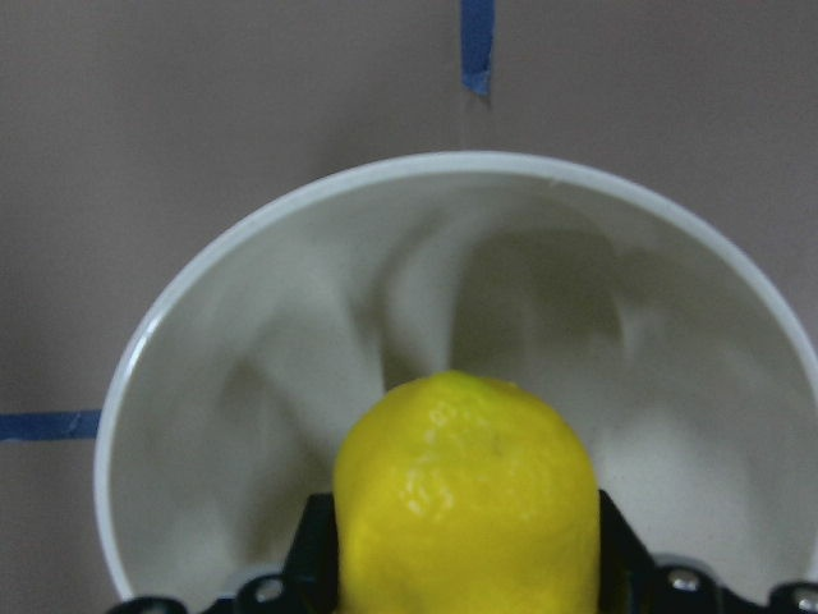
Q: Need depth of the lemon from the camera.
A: The lemon lies at roughly 5.1in from the camera.
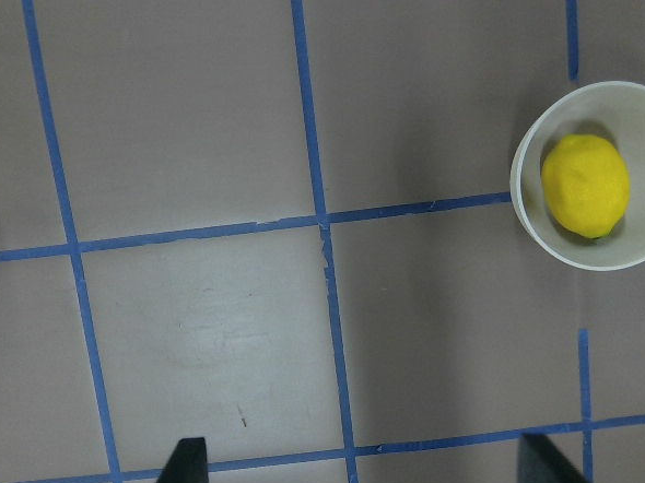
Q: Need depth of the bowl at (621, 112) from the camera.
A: The bowl lies at roughly 17.3in from the camera.
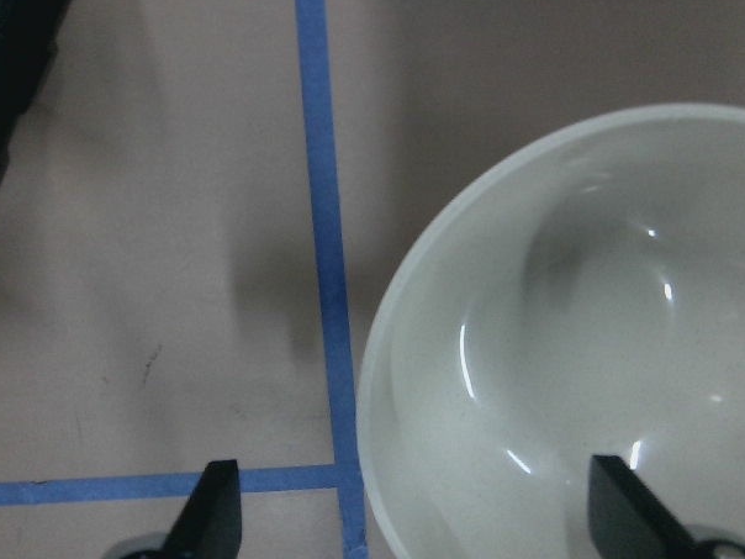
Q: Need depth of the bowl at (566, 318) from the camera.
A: The bowl at (566, 318) lies at roughly 8.1in from the camera.
